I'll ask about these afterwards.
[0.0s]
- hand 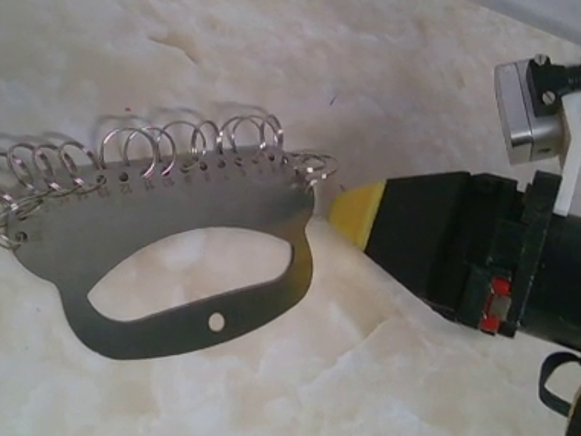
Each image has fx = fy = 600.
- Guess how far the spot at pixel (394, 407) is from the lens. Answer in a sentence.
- The depth is 30.5cm.
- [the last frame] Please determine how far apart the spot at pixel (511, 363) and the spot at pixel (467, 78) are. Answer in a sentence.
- It's about 20.4cm.
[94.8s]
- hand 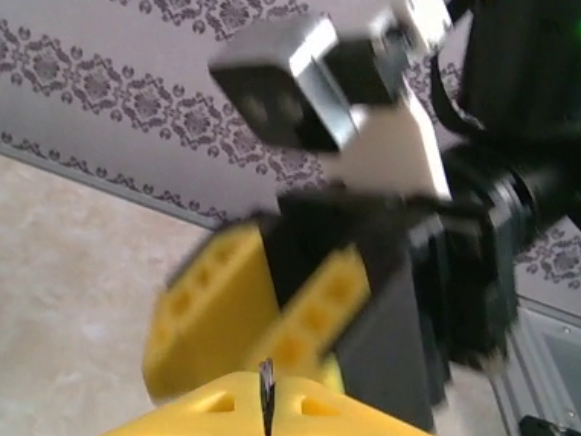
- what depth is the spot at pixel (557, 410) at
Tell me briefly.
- Approximately 61.1cm.
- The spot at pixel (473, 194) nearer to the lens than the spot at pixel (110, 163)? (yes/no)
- yes
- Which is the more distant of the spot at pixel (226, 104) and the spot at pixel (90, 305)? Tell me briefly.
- The spot at pixel (226, 104).
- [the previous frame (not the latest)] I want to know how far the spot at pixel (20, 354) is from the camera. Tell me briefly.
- Around 21.3cm.
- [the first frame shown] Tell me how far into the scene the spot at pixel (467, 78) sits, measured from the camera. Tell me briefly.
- Approximately 44.3cm.
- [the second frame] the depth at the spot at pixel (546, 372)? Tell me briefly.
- Somewhere near 65.9cm.
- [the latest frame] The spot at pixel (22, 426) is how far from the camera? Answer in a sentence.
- The spot at pixel (22, 426) sits about 38.9cm away.
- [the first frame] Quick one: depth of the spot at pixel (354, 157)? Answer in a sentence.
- I'd estimate 34.7cm.
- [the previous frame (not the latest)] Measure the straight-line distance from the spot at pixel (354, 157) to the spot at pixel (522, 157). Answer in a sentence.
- The distance is about 9.3cm.
